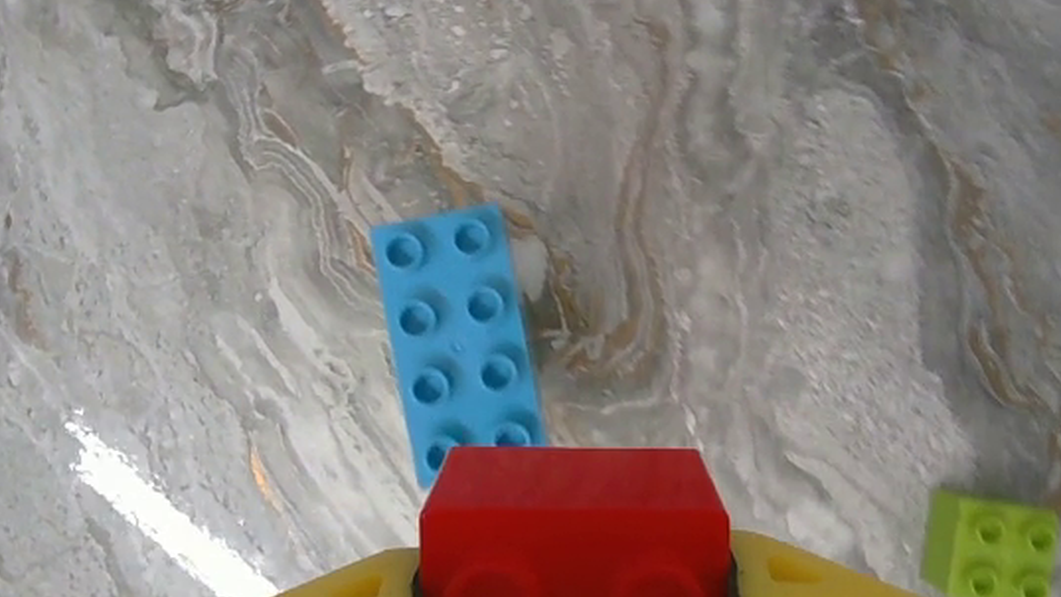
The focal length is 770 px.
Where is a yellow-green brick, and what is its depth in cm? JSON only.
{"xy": [988, 556], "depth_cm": 24.0}
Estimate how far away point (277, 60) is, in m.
0.262
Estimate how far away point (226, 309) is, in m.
0.258
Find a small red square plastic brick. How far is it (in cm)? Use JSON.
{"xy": [577, 564], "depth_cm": 7.7}
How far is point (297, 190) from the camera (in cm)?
26.0
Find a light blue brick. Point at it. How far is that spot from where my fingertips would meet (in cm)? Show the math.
Where the fingertips would meet: pixel (568, 581), depth ≈ 9.3 cm
Light blue brick: pixel (445, 267), depth ≈ 18.2 cm
Forward = object depth − fingertip depth = 18.2 − 9.3 = 8.9 cm
Right of the fingertips ≈ -2.8 cm
Down from the fingertips ≈ -4.0 cm
Total distance = √(forward² + right² + down²) = √(8.9² + (-2.8)² + (-4.0)²) = 10.2 cm
